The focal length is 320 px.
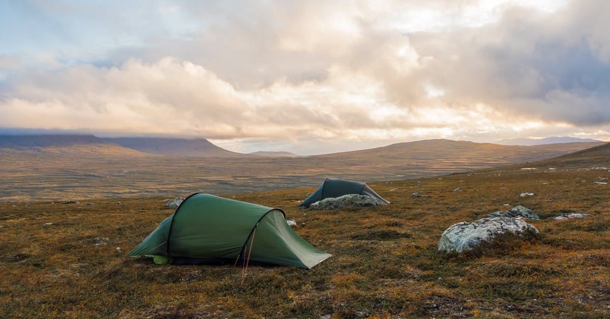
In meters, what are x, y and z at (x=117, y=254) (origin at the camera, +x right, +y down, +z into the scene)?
(-8.83, 4.47, 15.05)

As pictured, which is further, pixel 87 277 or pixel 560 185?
pixel 560 185

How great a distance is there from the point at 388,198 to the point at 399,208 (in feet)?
33.8

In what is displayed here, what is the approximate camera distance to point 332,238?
16.8 metres

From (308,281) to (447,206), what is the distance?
19.0 metres

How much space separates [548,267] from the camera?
9.70 metres

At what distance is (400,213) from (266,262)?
14.6m

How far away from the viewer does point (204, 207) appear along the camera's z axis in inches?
552

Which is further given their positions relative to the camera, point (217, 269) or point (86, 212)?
point (86, 212)

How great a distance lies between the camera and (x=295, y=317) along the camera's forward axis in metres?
8.05

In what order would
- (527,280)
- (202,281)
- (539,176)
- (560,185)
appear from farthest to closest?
(539,176) > (560,185) > (202,281) > (527,280)

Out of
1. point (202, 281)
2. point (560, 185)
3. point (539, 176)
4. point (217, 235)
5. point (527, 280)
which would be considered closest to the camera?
point (527, 280)

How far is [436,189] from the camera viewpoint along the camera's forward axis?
4703 cm

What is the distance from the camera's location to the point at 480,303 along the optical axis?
800 cm

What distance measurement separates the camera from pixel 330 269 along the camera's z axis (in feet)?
38.2

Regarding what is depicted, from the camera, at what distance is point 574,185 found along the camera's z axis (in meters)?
32.8

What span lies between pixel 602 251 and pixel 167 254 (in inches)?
635

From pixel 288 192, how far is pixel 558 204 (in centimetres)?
4715

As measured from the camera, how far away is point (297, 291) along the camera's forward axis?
979 centimetres

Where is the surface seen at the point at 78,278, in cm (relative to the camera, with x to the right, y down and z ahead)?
(-833, 437, 1174)

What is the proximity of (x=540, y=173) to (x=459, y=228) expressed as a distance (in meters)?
53.5

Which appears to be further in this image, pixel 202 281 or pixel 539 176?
pixel 539 176

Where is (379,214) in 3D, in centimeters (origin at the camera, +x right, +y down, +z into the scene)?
(551, 410, 2369)
